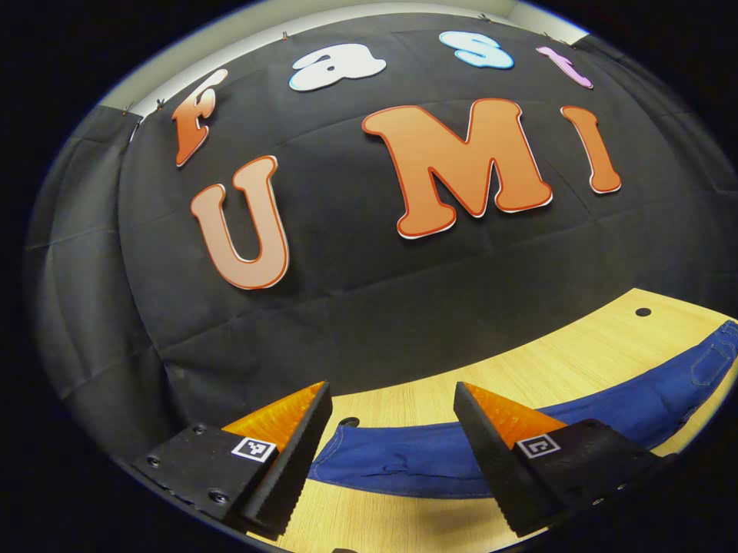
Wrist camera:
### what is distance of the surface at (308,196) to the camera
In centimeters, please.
47.0 cm

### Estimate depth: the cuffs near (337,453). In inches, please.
14.9 in

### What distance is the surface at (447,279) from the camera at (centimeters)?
49.4 cm

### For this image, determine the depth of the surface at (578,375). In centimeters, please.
33.5 cm

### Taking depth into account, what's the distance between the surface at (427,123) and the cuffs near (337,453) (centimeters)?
78.8 cm

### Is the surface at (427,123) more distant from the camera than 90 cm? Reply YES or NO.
NO

